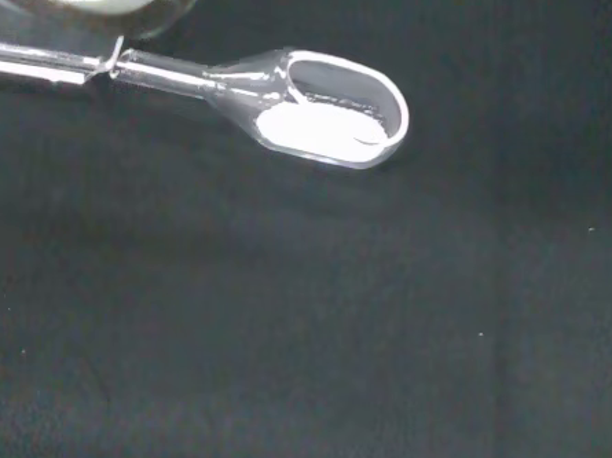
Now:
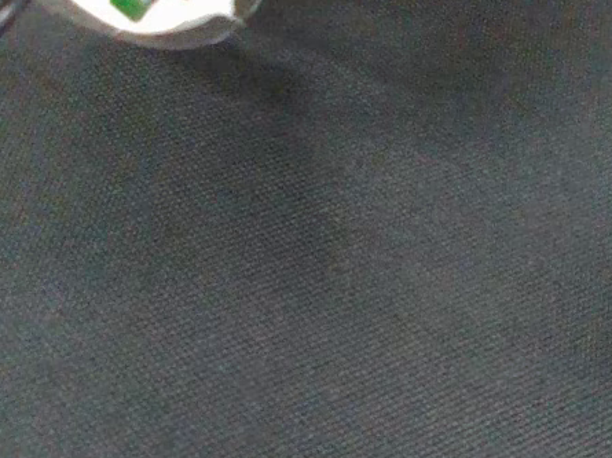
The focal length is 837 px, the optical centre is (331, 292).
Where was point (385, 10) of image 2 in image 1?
[359, 188]
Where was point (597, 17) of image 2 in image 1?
[461, 178]
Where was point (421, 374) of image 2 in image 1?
[387, 353]
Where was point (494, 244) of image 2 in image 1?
[416, 293]
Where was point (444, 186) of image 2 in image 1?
[392, 269]
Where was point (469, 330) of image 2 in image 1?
[406, 332]
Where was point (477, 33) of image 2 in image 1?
[403, 194]
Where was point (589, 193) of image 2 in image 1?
[458, 266]
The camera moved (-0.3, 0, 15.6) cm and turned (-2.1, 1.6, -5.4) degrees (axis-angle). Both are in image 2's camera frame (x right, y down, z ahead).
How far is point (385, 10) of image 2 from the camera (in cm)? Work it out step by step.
Same point in image 1: (359, 188)
Lens distortion: small
Corrected for the turn = (359, 188) rotated by (2.1, -1.6, 5.4) degrees = (347, 159)
Disparity in y = 159 − 10 = 149 px
Pixels from centre = 159 − 292 = -133 px
Depth = (focal length × move down − pixels from centre × move ahead) ÷ disparity = (837 × 0 − (-133) × 15.6) ÷ 149 = (0 − (-2074.8)) ÷ 149 = 2074.8 ÷ 149 = 13.9 cm
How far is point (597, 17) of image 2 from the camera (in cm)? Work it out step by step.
Same point in image 1: (461, 178)
Lens distortion: small
Corrected for the turn = (461, 178) rotated by (2.1, -1.6, 5.4) degrees = (449, 159)
Disparity in x = 449 − 597 = -148 px
Pixels from centre = 449 − 331 = 118 px
Depth = (focal length × move right − pixels from centre × move ahead) ÷ disparity = (837 × (-0.3) − 118 × 15.6) ÷ (-148) = (-251.1 − 1840.8) ÷ (-148) = -2091.9 ÷ (-148) = 14.1 cm
